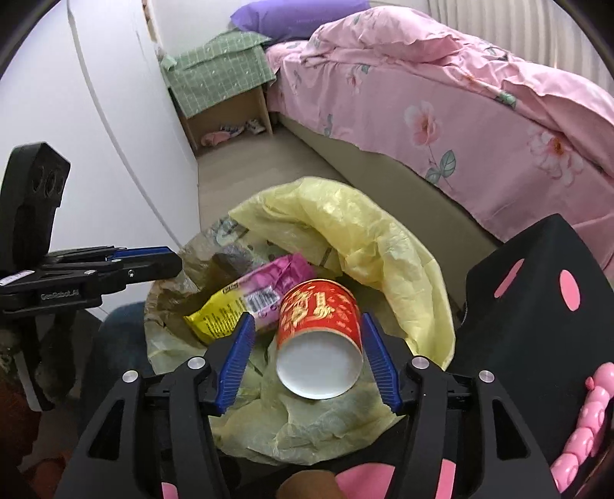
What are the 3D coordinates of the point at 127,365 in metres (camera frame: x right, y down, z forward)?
(-0.193, 0.116, 0.181)

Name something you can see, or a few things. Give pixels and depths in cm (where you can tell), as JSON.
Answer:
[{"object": "wrapper", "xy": [246, 299], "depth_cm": 19.9}, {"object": "green cloth", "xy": [223, 85], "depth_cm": 111.8}, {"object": "pink floral cover", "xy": [441, 100], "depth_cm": 35.1}, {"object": "white wall", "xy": [77, 96]}, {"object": "red paper cup", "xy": [321, 319], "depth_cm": 13.2}]

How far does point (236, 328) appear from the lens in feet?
0.337

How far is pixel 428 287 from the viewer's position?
0.491 feet

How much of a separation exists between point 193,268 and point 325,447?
177 millimetres

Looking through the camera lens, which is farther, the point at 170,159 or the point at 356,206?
the point at 170,159

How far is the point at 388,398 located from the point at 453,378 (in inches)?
1.02

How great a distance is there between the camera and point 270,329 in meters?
0.203

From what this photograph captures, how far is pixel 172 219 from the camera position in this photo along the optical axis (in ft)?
2.278

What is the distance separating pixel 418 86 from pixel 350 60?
0.304 meters

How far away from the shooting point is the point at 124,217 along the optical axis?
1.273ft

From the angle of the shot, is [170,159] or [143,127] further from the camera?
[170,159]

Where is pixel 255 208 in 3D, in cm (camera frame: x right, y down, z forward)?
(-5.1, -4.8, 22.4)

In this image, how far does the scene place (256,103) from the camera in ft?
4.882

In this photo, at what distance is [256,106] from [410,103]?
4.885 ft

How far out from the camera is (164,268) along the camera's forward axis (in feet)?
0.482

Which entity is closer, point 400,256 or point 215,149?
point 400,256

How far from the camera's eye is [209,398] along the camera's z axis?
61mm
